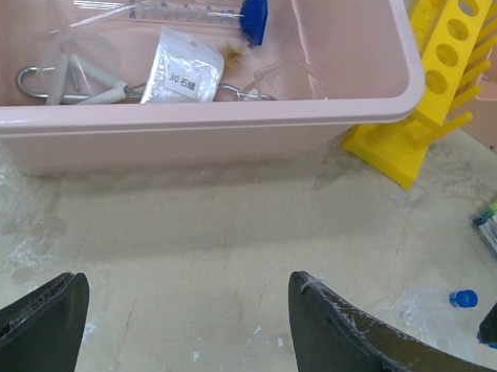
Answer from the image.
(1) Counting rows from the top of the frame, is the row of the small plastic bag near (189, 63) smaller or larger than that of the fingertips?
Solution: Smaller.
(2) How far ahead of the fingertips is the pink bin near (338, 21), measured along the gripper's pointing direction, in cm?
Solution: 26.5 cm.
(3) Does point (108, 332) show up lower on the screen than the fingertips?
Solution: Yes.
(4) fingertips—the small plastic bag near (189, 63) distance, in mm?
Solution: 268 mm.
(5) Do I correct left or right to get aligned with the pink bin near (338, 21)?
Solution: Right.
